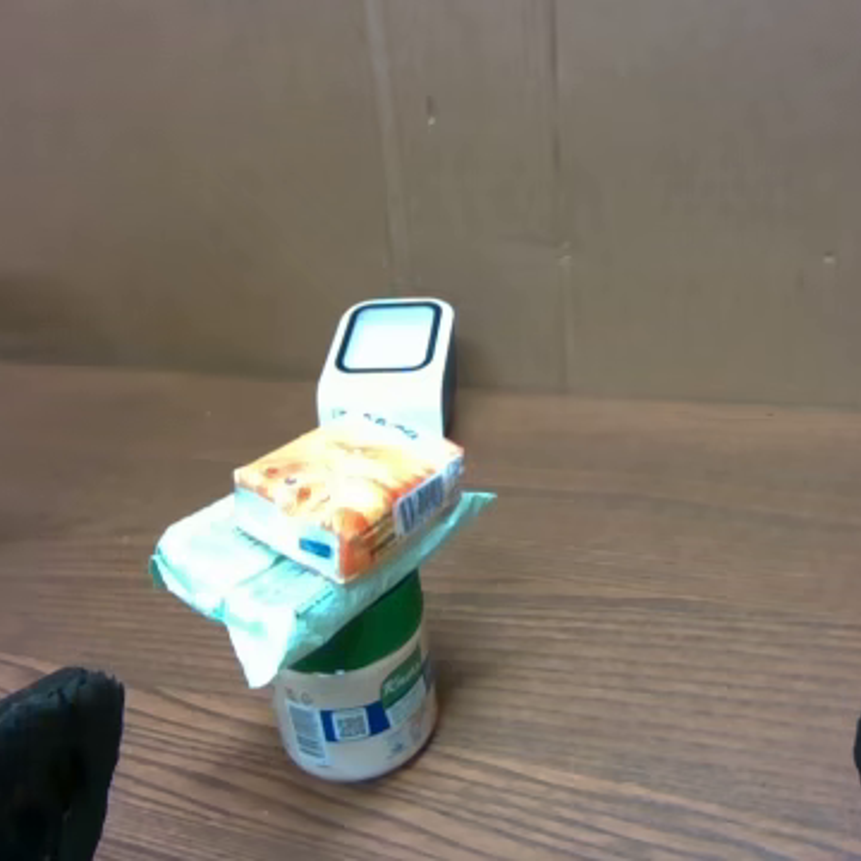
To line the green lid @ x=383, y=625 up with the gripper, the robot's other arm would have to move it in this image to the right.
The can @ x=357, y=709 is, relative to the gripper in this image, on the left.
